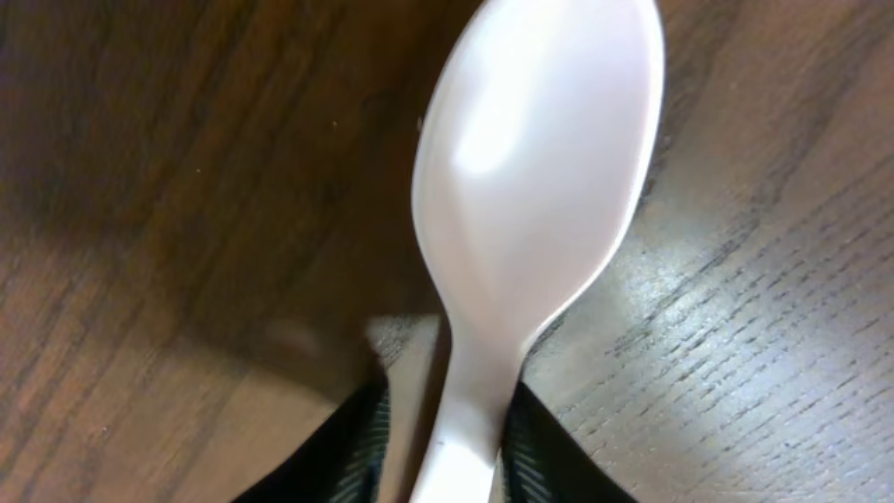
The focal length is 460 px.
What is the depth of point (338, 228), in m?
0.079
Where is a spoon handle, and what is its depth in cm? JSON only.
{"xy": [454, 479], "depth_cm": 10.2}
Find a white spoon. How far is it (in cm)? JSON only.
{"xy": [541, 119], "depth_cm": 6.9}
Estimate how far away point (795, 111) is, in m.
0.071
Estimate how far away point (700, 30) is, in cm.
6.6
